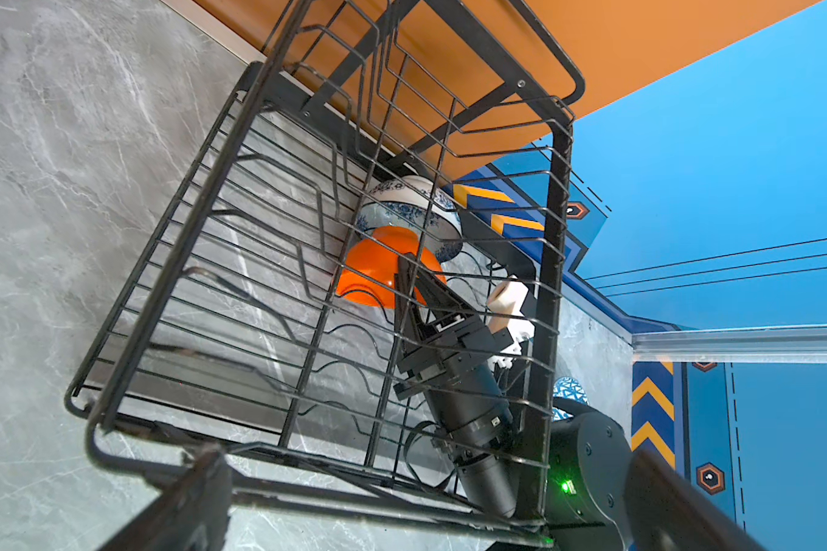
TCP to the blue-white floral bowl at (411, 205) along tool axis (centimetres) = 29.9
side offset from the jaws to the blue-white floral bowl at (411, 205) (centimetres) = left by 1.4
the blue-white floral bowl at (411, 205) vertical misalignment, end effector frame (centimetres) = down by 5.8
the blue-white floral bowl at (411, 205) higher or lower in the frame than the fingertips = higher
